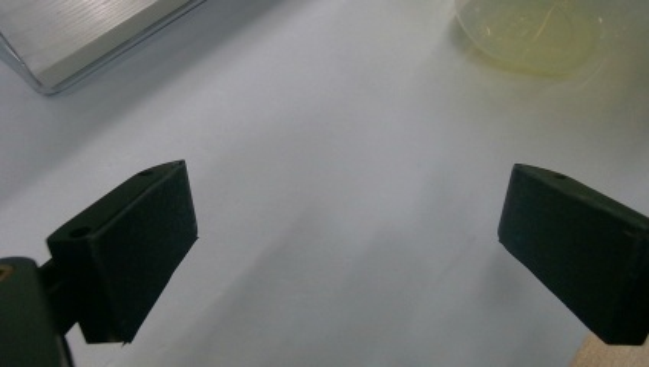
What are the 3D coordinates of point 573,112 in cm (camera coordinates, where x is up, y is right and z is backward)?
(3.2, 11.1, -14.8)

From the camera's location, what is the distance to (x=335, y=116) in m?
0.157

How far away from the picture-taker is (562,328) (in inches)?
4.29

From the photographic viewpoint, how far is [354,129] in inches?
6.03

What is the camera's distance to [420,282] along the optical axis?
0.120m

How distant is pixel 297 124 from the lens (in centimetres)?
15.7

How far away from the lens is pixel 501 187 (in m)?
0.134

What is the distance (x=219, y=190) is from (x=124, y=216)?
0.267 feet

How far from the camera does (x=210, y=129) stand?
16.1 cm

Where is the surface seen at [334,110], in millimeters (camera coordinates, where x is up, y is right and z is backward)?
(35, 5, -159)

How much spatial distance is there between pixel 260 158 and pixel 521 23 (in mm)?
154

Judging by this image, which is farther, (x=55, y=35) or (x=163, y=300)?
(x=55, y=35)

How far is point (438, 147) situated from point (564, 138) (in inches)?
2.11

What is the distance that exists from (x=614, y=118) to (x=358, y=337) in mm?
145

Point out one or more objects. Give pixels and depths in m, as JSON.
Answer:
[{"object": "bowl", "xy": [538, 34], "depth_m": 0.171}]

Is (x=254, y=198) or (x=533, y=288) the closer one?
(x=533, y=288)

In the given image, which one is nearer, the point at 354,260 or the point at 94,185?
the point at 354,260

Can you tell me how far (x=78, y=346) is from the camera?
10.5 centimetres
